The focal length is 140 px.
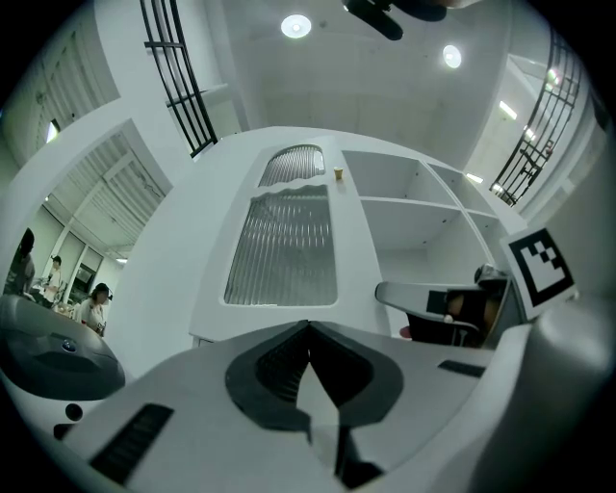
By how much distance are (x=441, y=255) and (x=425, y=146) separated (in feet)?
17.727

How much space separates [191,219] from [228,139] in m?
1.775

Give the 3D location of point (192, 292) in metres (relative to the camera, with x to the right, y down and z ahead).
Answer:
(-0.474, 0.188, 0.499)

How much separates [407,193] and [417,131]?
4.905 m

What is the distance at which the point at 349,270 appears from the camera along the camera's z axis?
188mm

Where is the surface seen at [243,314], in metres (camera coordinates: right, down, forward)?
(-0.087, 0.093, 0.181)

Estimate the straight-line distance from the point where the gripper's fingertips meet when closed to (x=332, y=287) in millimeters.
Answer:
77

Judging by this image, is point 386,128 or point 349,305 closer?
point 349,305

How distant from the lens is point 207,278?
228 millimetres

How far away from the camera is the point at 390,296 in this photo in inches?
5.31

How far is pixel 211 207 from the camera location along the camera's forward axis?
30.78 inches

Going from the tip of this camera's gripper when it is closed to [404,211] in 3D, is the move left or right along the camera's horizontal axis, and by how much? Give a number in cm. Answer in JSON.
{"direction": "right", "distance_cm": 26.4}

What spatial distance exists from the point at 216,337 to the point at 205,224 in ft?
2.416

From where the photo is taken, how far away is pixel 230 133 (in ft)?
9.903

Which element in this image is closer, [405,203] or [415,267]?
[405,203]

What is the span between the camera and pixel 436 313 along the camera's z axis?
0.301ft

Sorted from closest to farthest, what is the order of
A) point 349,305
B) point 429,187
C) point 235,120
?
1. point 349,305
2. point 429,187
3. point 235,120

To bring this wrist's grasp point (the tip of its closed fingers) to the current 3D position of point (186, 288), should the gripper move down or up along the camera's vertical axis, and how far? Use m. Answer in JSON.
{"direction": "down", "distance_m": 0.125}

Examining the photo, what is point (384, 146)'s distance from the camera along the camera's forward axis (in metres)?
1.165

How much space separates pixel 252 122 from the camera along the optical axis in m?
2.779

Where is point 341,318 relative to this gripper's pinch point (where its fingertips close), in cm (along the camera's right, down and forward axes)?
(3.2, 3.0, 4.7)

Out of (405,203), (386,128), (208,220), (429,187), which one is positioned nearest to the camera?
(405,203)

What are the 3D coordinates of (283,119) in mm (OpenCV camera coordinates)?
(-703, -3788, 3480)

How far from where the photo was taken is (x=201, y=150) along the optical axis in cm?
157.0

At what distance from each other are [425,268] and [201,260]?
0.954m

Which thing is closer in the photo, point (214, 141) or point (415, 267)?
point (415, 267)

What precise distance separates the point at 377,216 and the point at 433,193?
31.8 centimetres
